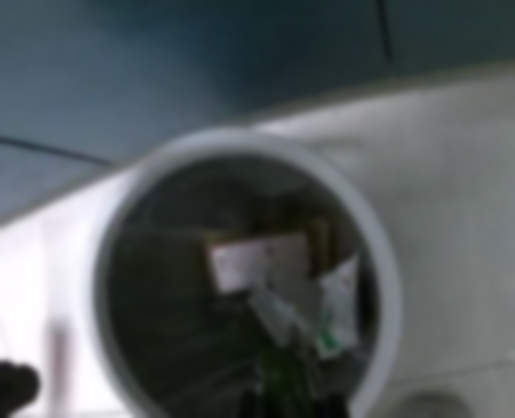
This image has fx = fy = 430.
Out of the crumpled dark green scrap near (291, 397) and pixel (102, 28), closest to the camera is the crumpled dark green scrap near (291, 397).
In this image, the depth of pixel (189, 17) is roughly 270 mm.
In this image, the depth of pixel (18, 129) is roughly 355 mm.
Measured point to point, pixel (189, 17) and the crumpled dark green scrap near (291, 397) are 248 mm apart.
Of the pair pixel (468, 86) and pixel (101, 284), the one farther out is pixel (468, 86).
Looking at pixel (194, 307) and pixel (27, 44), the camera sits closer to pixel (27, 44).
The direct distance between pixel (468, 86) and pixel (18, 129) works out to 518 mm.
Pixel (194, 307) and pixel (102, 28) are 297 mm apart.
